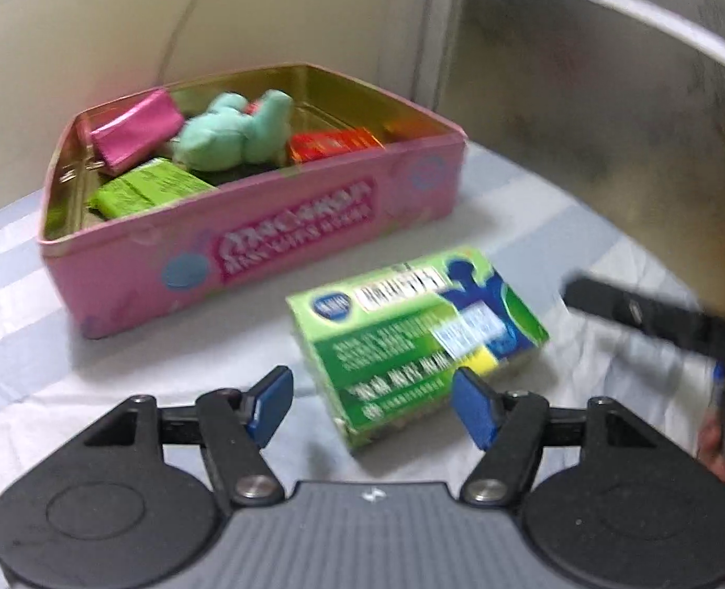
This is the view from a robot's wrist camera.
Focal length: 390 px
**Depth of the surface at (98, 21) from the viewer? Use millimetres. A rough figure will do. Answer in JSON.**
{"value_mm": 261}

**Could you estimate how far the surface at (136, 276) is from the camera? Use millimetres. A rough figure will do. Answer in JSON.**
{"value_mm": 183}

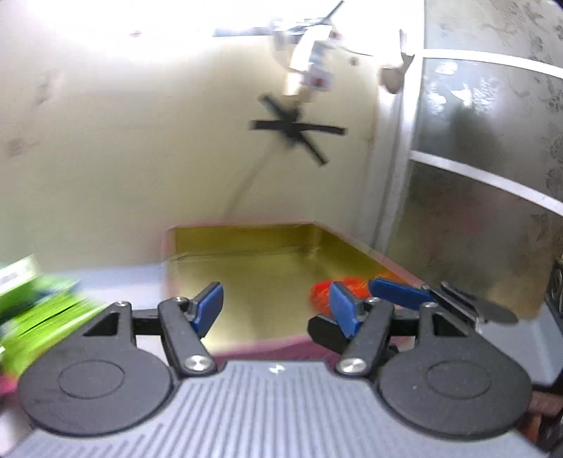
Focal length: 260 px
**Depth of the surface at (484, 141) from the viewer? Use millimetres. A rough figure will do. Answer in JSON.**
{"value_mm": 408}

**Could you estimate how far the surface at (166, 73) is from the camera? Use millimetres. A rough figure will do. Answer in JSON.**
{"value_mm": 332}

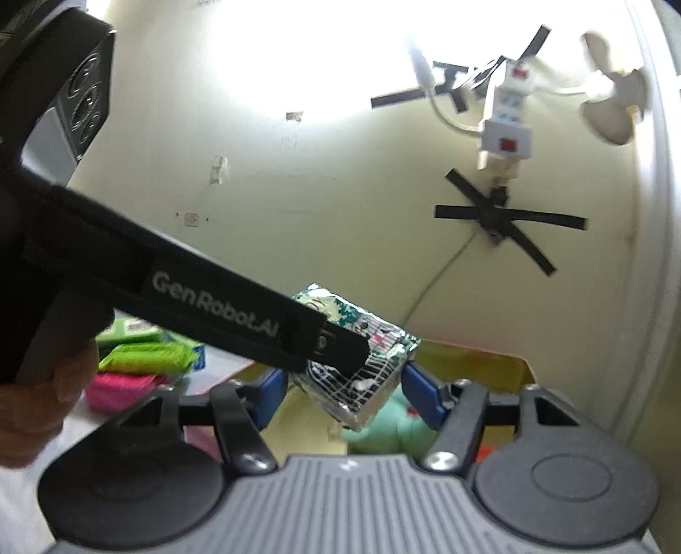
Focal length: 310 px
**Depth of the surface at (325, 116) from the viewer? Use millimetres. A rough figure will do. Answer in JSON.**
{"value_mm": 418}

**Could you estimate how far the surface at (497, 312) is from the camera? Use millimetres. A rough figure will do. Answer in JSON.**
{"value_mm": 411}

